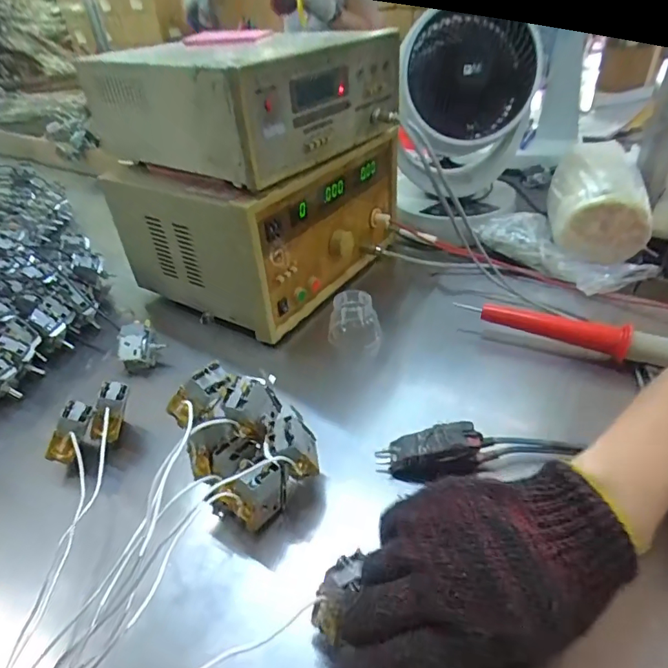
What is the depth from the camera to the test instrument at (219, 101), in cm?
56.4
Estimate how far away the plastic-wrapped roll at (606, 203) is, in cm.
67.2
